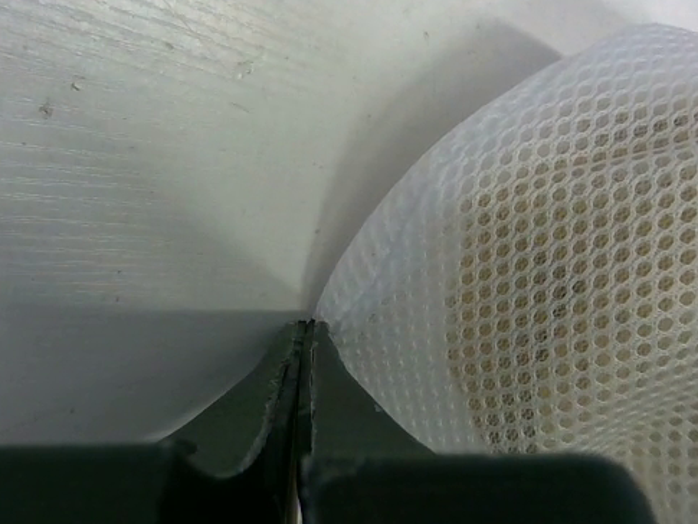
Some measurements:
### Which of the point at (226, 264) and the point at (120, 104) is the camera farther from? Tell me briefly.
The point at (226, 264).

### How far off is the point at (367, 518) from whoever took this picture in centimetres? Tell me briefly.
Its depth is about 3.2 centimetres.

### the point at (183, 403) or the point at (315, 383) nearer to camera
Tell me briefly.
Looks like the point at (315, 383).

